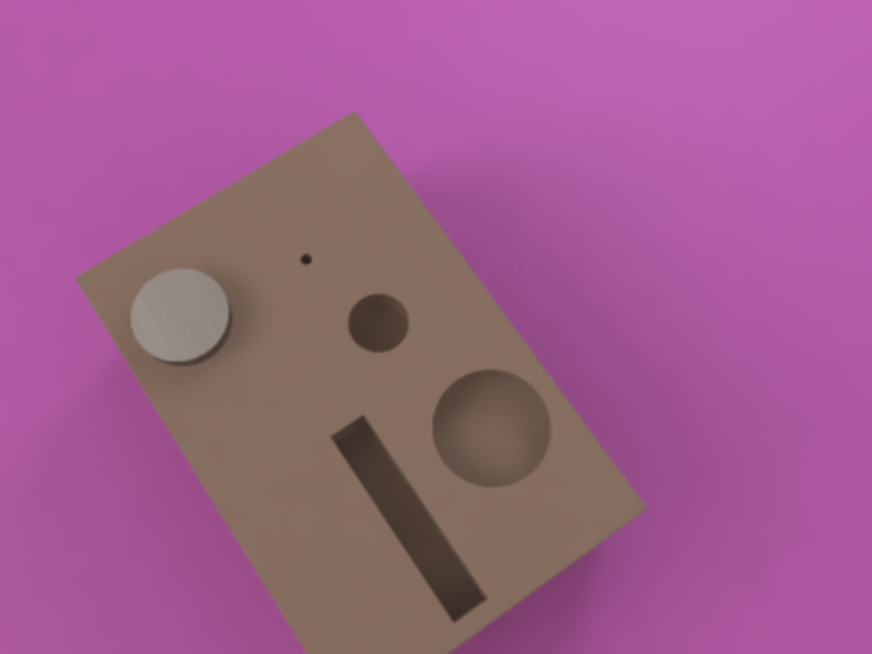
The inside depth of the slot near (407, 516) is 1.5 centimeters.
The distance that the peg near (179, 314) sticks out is 0.7 centimeters.
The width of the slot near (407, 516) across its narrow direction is 1.3 centimeters.
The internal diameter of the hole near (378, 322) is 2.1 centimeters.
